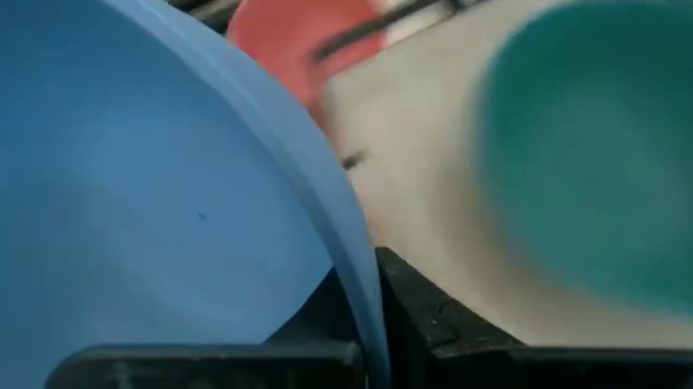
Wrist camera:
- Compute the depth of the spot at (133,265) in camera coordinates.
- That's 13.9 cm.
- the spot at (627,123) further from lens than the spot at (667,336)
Answer yes or no.
- yes
- Let me know the depth of the spot at (88,148).
- Around 12.5 cm.
- How far away from the viewer does the spot at (190,111) sit?
- 11.1 cm.
